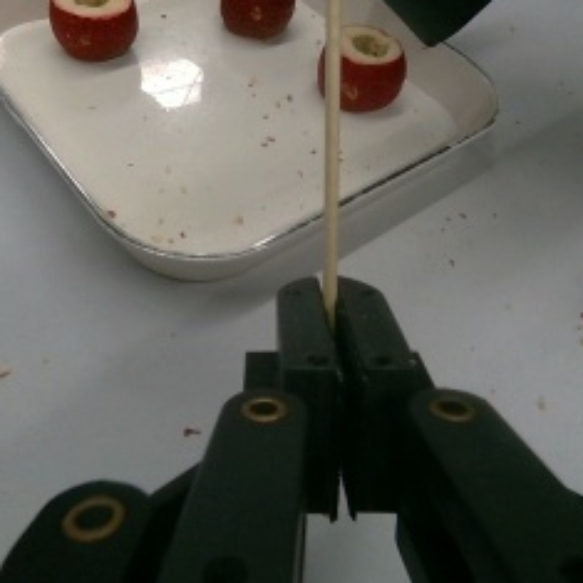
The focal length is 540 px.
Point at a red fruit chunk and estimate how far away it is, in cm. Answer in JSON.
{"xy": [95, 23], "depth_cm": 17.7}
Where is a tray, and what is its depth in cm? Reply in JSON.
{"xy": [174, 127], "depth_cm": 17.6}
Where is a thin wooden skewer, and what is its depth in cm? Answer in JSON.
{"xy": [328, 298], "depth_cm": 9.4}
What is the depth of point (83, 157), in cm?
16.4
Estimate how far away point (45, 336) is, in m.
0.131
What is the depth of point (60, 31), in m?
0.180
